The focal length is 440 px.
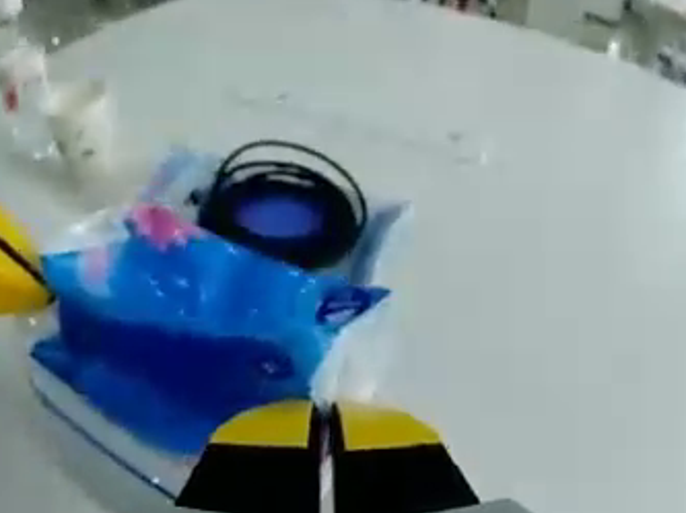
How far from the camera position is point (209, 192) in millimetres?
329

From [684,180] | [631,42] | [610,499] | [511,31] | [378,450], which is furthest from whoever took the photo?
[631,42]

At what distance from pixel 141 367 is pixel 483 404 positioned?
0.615 ft

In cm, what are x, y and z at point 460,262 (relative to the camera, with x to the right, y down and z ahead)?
(8.7, 0.5, 31.6)

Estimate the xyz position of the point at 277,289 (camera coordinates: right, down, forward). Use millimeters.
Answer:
(-24, 12, 160)

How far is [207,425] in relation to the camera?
0.133 meters

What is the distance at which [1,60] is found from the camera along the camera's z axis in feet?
0.957

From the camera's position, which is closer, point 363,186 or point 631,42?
point 363,186

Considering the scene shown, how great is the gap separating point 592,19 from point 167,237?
3159 millimetres

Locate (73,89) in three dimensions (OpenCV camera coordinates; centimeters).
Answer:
(-25.3, -15.1, 33.0)

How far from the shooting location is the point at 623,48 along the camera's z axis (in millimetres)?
2372

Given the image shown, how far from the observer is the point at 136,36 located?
648mm

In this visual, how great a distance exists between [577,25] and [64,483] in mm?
3203

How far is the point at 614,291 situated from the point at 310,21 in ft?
2.187

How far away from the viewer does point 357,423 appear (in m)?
0.099

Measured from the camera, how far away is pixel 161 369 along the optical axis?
14.0 centimetres

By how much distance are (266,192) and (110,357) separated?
0.210 meters

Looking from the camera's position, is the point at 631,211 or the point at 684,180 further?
the point at 684,180

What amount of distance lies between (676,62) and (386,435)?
2.661 metres

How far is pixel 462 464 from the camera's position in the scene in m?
0.213

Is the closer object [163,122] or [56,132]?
[56,132]

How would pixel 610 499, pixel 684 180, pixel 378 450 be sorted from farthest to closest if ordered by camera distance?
1. pixel 684 180
2. pixel 610 499
3. pixel 378 450

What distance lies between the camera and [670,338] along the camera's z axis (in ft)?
0.877
